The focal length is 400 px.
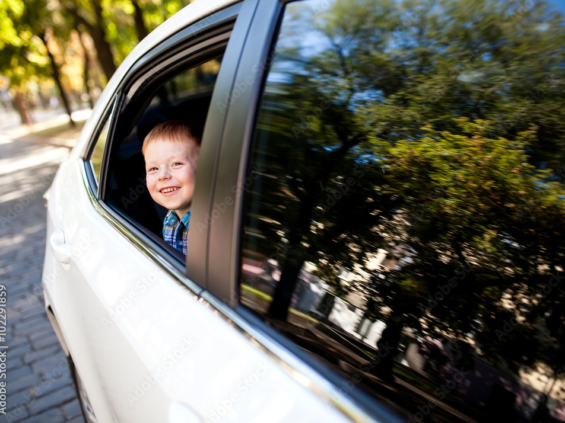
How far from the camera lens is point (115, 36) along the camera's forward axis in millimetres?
19263

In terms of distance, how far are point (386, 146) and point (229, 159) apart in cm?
39

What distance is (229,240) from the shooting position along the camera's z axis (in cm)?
103

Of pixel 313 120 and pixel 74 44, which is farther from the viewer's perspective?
pixel 74 44

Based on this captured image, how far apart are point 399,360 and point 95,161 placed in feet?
6.41

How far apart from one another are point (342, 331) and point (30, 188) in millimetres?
10153

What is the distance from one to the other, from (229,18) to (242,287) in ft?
2.46

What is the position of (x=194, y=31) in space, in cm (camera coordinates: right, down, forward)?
(-28, -58, 130)

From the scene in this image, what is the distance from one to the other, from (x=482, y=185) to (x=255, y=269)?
57cm

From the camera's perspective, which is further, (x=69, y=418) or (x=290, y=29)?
(x=69, y=418)

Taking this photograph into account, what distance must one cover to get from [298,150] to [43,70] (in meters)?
23.6

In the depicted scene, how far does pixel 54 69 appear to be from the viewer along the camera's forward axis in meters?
20.2

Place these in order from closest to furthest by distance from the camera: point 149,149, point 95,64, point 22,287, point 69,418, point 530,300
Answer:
point 530,300, point 149,149, point 69,418, point 22,287, point 95,64

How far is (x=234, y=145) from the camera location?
1019 mm

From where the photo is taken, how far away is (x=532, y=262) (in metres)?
0.76

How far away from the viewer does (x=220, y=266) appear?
106 centimetres

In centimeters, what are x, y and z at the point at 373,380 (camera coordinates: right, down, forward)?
(18, 34, 82)

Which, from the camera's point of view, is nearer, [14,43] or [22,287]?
[22,287]

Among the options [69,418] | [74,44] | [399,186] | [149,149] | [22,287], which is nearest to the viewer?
[399,186]

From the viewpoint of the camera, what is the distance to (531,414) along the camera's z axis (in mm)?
669

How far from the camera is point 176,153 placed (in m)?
1.78

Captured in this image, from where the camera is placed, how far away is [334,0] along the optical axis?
102 centimetres

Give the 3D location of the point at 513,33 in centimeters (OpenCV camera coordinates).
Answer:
(50, -39, 87)
